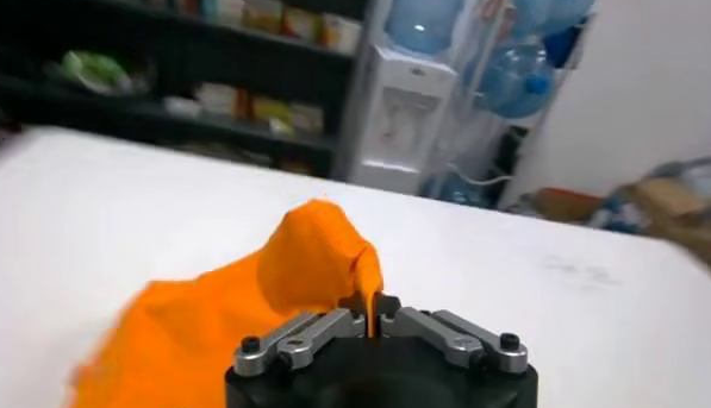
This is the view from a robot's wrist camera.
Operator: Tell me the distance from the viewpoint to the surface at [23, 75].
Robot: Around 1.49 m
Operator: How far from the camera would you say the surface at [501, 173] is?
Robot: Around 1.89 m
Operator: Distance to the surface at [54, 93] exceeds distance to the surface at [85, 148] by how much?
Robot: Around 0.86 m
